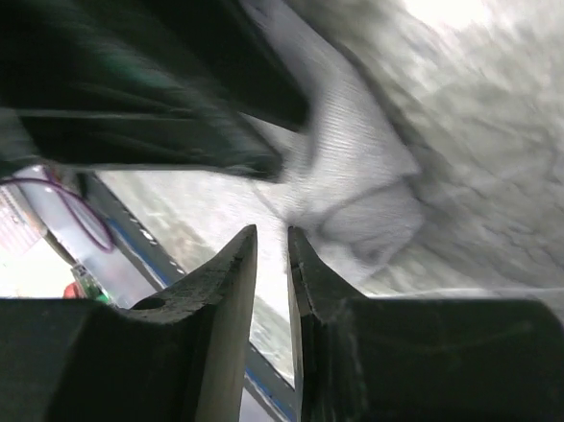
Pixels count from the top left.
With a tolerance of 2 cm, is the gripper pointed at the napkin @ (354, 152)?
no
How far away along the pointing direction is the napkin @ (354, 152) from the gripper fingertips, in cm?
1.6 cm more.
